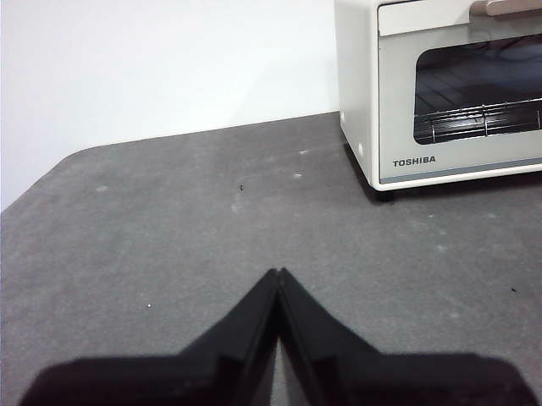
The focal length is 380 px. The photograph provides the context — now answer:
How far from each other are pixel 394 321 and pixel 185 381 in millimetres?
256

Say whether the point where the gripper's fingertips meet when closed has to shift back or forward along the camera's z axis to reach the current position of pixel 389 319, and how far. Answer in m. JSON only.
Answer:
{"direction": "forward", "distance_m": 0.160}

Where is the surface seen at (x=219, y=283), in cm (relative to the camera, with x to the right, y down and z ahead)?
(-5.1, 7.2, 34.3)

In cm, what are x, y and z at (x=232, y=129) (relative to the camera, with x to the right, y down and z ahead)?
(-8.4, -13.9, 72.2)

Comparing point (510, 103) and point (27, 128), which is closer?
point (510, 103)

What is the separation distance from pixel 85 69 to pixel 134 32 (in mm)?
111

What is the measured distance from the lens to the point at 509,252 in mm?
329

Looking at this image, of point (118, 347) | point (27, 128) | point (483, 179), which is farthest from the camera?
point (27, 128)

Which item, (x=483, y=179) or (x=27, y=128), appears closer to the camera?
(x=483, y=179)

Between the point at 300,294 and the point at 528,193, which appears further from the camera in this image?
the point at 528,193

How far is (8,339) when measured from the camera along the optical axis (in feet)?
1.05

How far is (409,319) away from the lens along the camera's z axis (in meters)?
0.28

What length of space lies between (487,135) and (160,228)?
35.8 centimetres

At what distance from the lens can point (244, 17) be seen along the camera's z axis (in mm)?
638

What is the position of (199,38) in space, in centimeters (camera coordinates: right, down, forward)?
(-13.1, -27.9, 65.1)

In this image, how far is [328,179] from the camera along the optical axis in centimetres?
49.4

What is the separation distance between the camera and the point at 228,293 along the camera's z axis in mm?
332

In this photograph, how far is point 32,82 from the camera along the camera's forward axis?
0.68 m

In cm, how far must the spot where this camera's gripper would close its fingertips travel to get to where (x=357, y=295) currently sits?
20.1

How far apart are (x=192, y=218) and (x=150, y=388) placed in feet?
1.34

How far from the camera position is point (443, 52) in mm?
328

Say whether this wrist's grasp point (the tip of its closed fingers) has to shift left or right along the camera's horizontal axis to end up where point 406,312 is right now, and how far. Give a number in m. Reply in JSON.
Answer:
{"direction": "right", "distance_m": 0.095}

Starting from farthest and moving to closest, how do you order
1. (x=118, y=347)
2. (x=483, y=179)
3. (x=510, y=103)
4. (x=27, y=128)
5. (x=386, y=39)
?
(x=27, y=128) > (x=483, y=179) > (x=510, y=103) > (x=386, y=39) > (x=118, y=347)

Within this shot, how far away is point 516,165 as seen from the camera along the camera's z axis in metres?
0.39

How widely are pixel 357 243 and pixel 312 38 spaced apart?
43.1 cm

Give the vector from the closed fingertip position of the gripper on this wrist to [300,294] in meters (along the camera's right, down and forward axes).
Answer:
(0.005, -0.004, -0.014)

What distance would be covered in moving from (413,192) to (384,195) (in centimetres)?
3.4
